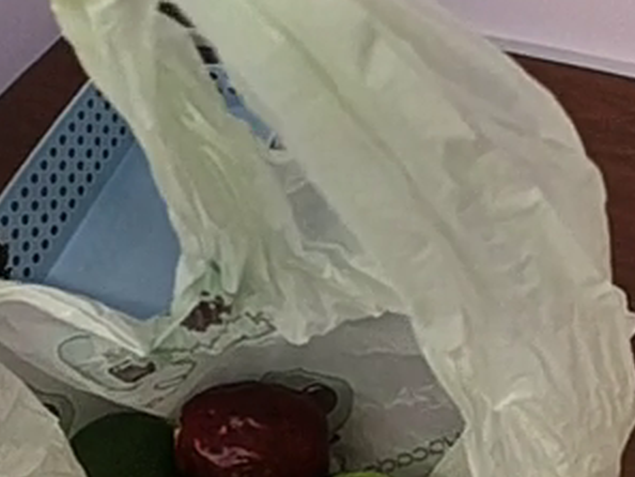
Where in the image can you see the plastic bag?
(488, 255)

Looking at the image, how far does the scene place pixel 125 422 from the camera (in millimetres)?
395

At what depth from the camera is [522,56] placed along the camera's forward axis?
2.007 ft

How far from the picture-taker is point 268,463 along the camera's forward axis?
0.369m

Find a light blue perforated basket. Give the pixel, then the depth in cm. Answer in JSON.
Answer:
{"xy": [93, 202], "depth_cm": 61.9}

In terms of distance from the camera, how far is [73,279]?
0.568 m

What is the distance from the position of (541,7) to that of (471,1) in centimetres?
7.0

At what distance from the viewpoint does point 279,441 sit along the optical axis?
37.1 cm

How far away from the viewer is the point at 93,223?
605 mm

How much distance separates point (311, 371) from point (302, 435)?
0.137 feet

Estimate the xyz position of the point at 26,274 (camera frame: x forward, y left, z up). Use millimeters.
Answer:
(558, 236, -30)

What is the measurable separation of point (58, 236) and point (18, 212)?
0.051 metres

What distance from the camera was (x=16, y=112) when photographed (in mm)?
768

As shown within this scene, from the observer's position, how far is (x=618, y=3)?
0.549 metres

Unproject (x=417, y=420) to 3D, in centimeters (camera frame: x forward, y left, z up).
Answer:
(42.0, -5.9, -10.8)

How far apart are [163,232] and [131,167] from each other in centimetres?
9.7
